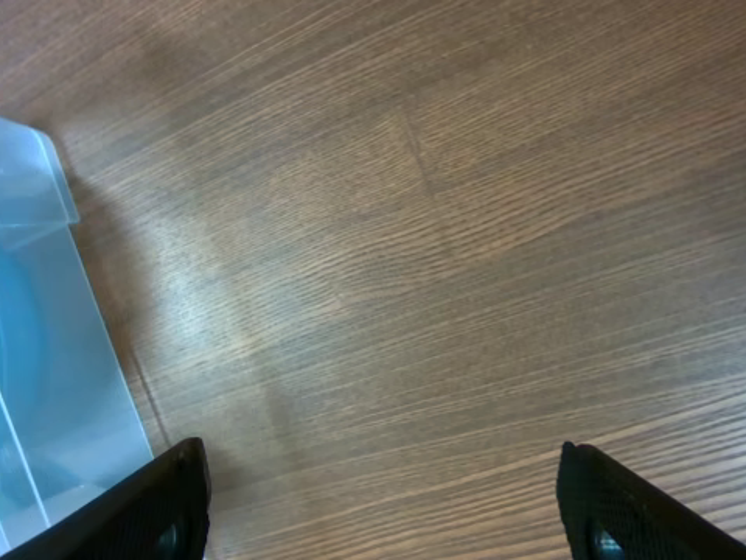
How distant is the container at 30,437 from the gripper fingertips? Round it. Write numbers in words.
Twenty-four centimetres.
